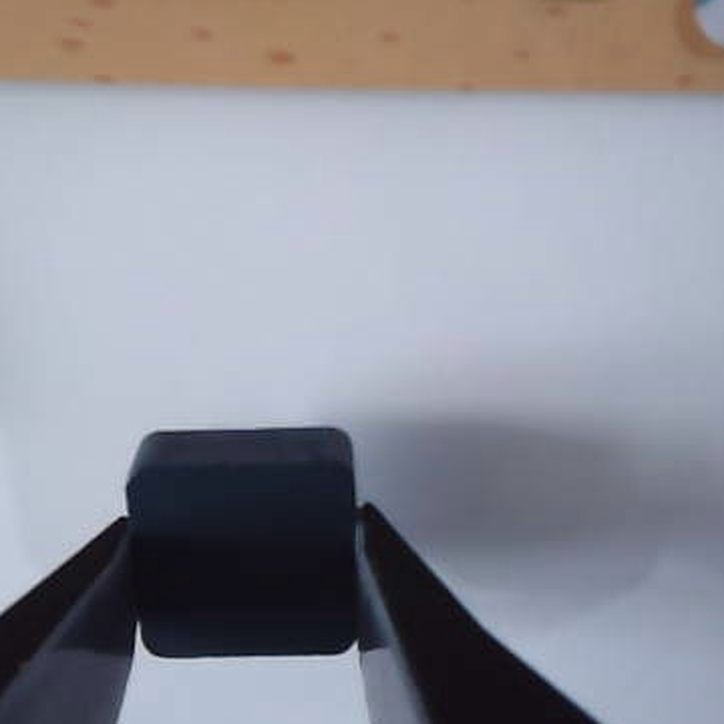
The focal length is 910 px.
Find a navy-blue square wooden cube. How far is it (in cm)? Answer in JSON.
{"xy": [240, 511], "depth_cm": 11.3}
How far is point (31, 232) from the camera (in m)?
0.142
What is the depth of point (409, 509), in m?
0.154
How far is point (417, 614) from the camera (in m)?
0.086
